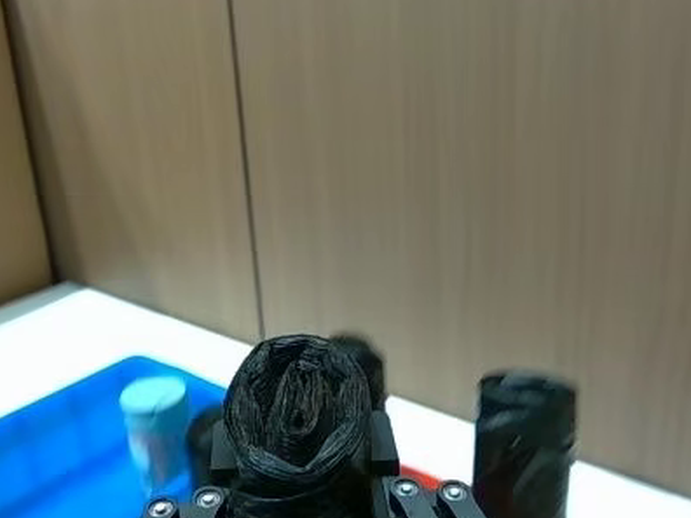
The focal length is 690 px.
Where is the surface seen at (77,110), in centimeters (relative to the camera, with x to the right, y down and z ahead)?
(-32.4, -17.9, 79.8)

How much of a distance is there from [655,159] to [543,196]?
0.254 ft

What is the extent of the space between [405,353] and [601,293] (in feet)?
0.611

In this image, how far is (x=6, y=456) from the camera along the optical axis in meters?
0.496

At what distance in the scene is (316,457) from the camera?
0.139 metres

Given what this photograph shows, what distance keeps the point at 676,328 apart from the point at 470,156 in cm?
18.1

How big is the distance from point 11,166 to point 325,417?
851 mm

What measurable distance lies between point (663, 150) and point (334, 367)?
1.193 ft

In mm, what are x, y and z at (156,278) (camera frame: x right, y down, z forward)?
(-229, 23, 814)

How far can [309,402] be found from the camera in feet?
0.484

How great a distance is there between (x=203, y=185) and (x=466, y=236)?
30.0 cm

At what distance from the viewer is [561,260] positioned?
506 mm

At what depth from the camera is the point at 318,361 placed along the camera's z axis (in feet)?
0.497

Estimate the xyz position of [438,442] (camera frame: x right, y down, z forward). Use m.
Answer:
(0.076, 0.151, 0.583)

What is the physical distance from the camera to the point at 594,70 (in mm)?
449

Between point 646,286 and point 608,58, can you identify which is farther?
point 646,286

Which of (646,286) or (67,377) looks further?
(67,377)

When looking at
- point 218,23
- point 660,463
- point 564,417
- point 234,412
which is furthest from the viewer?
point 218,23

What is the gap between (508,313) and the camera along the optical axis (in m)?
0.546

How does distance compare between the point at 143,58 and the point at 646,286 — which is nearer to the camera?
the point at 646,286

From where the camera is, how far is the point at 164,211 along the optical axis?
763mm

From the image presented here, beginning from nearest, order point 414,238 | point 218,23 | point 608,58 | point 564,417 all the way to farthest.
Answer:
point 564,417 → point 608,58 → point 414,238 → point 218,23

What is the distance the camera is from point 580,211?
48.5 cm
